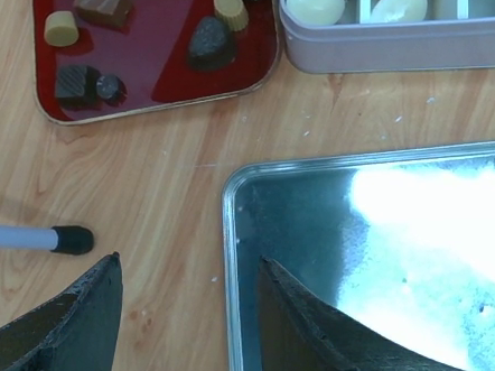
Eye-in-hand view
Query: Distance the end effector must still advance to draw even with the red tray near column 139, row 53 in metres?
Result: about 0.213 m
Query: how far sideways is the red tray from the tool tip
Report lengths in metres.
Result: left by 0.036 m
